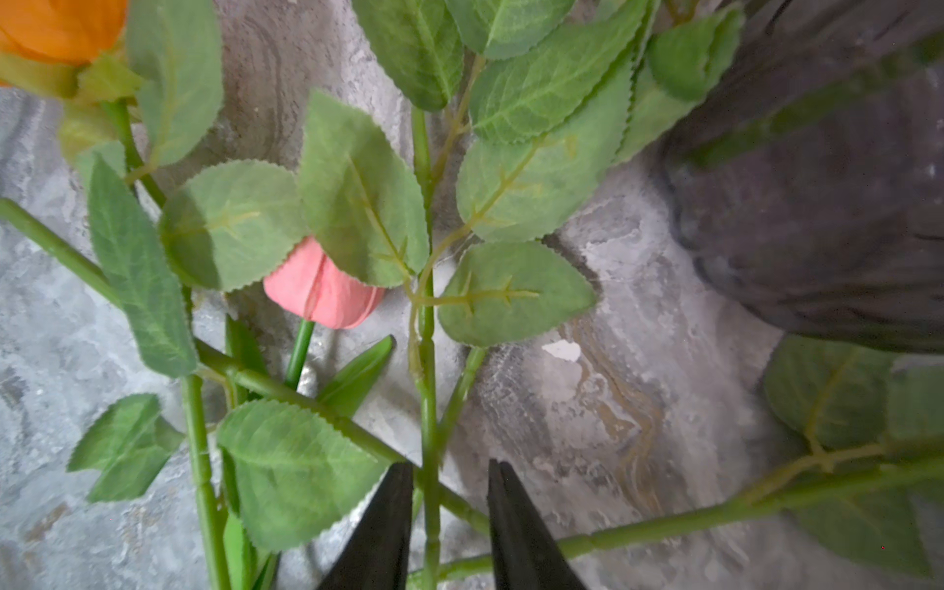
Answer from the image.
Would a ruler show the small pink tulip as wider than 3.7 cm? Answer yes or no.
No
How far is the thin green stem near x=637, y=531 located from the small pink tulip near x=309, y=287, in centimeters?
12.8 cm
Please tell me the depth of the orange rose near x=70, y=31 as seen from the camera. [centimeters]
9.1 cm
